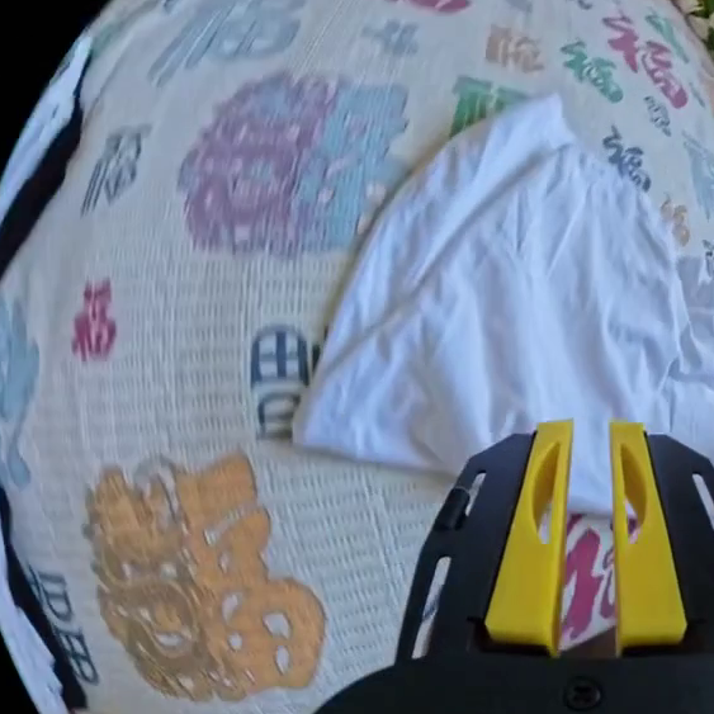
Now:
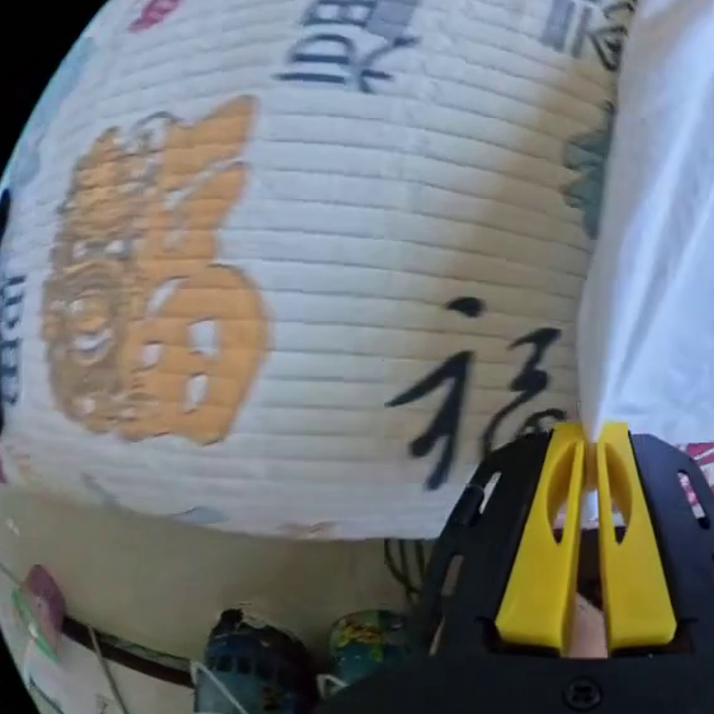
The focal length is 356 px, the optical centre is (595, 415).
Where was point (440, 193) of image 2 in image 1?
[398, 494]
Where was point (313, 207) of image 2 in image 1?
[323, 527]
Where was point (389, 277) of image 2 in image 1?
[387, 555]
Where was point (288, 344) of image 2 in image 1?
[337, 614]
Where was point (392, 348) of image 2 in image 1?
[403, 593]
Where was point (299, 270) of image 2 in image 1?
[330, 568]
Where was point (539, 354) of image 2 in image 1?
hidden
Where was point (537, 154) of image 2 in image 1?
[447, 443]
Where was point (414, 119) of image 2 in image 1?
[363, 453]
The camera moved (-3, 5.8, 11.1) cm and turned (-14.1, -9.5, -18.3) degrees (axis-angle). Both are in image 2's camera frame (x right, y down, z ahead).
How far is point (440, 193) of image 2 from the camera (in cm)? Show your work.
Same point in image 1: (398, 494)
Lens distortion: too large to triangulate
Estimated depth ≈ 13.3 cm
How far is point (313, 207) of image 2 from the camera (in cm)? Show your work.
Same point in image 1: (323, 527)
Lens distortion: too large to triangulate
Estimated depth ≈ 10.7 cm
